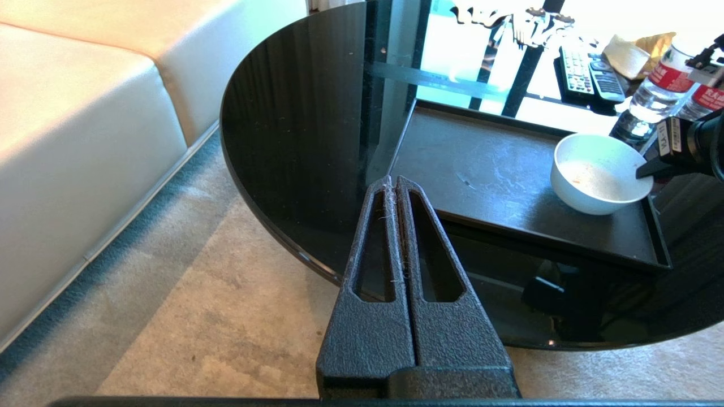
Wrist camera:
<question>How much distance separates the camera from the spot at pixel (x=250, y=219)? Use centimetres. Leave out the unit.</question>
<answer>101.0</answer>
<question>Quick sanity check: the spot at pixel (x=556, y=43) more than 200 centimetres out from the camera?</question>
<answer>no</answer>
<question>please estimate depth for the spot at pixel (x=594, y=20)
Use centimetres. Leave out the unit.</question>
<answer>93.8</answer>
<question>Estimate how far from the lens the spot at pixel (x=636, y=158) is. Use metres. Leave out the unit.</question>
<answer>0.474</answer>
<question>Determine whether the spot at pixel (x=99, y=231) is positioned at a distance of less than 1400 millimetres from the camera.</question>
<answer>yes</answer>
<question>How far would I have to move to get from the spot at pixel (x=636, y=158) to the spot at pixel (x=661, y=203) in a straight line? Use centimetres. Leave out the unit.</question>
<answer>8.7</answer>
